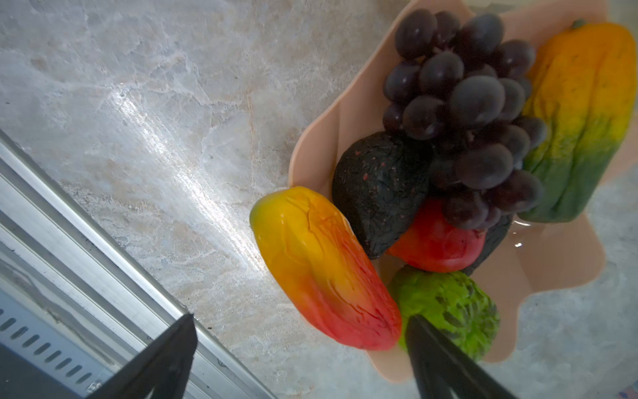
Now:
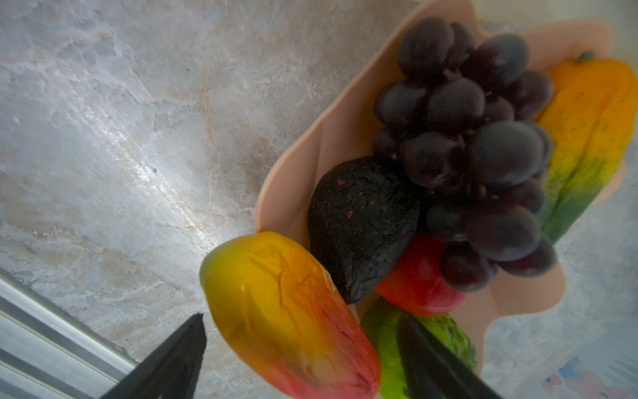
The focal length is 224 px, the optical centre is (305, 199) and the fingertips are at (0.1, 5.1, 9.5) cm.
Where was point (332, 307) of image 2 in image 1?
[350, 244]
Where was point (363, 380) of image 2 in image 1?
[382, 318]
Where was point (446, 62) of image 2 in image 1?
[433, 42]
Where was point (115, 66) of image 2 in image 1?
[186, 80]
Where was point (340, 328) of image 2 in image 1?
[358, 263]
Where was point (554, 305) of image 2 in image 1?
[594, 278]
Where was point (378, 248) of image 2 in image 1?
[390, 202]
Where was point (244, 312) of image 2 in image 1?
[283, 238]
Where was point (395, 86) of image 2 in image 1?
[396, 67]
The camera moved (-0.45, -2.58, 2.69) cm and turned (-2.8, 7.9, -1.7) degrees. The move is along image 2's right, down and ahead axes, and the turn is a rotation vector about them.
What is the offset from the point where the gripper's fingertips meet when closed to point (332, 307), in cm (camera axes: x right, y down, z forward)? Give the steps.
Match in image 1: (350, 244)
Lens distortion: small
Without the rotation = (350, 244) rotated by (2.8, -7.9, 1.7) degrees = (317, 233)
Shift in y = 233 − 307 = -74 px
Pixels from centre = 233 − 199 = 34 px
Depth = (focal length × move down − pixels from centre × move ahead) / shift = (224 × (-2.58) − 34 × 2.69) / (-74) = (-577.92 − 91.46) / (-74) = -669.38 / (-74) = 9.0 cm
Right of the camera ≈ 1.1 cm
Down from the camera ≈ 4.1 cm
Offset = (right, down, depth) − fingertips = (1.1, 4.1, 9.0) − (0.1, 5.1, 9.5) = (1.0, -1.0, -0.5) cm
Between the fingers? maybe
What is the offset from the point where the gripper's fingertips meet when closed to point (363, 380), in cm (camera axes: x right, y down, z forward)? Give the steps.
Match in image 1: (382, 318)
Lens distortion: small
Without the rotation = (382, 318) rotated by (2.8, -7.9, 1.7) degrees = (344, 302)
Shift in y = 302 − 380 = -78 px
Pixels from centre = 302 − 199 = 103 px
Depth = (focal length × move down − pixels from centre × move ahead) / shift = (224 × (-2.58) − 103 × 2.69) / (-78) = (-577.92 − 277.07) / (-78) = -854.99 / (-78) = 11.0 cm
Right of the camera ≈ 2.9 cm
Down from the camera ≈ 8.3 cm
Offset = (right, down, depth) − fingertips = (2.9, 8.3, 11.0) − (0.1, 5.1, 9.5) = (2.8, 3.2, 1.5) cm
Between the fingers? no
